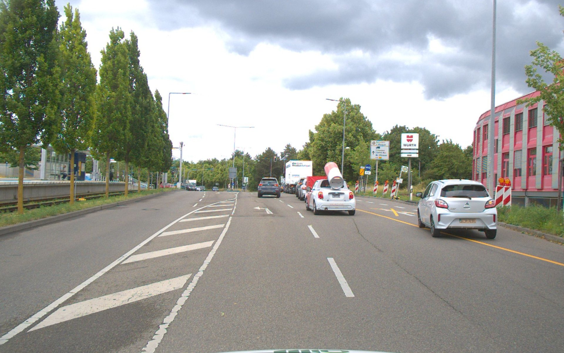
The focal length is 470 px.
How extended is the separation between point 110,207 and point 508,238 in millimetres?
16040

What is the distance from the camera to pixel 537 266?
832 centimetres

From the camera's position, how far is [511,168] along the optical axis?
38.3 meters

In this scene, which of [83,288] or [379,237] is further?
[379,237]

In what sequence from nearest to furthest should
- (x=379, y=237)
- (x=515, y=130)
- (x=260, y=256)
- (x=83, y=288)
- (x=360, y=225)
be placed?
(x=83, y=288) → (x=260, y=256) → (x=379, y=237) → (x=360, y=225) → (x=515, y=130)

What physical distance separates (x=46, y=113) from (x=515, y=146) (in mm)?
34439

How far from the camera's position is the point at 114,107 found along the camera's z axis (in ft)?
85.9

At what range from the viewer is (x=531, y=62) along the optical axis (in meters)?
14.1

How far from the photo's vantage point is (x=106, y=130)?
26.2 metres

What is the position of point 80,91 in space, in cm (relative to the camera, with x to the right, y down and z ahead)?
(-895, -338, 2061)

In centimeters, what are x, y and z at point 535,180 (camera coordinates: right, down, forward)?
(1831, 49, 3492)

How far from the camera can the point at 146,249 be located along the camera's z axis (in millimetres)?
9657

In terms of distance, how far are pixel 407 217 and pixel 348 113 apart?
4802cm

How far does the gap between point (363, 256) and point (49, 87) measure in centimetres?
1205

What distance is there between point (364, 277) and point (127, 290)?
3416 millimetres

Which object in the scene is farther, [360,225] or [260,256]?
[360,225]

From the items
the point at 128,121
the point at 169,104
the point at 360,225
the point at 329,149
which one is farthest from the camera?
the point at 329,149

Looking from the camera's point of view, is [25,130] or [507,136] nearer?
[25,130]

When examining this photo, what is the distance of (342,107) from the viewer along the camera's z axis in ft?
216

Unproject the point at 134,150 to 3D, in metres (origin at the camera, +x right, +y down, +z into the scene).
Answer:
(-10.33, -1.49, 32.14)

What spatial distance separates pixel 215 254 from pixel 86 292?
3.09 metres

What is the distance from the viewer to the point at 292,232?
1270cm

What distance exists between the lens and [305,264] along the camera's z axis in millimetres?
8197
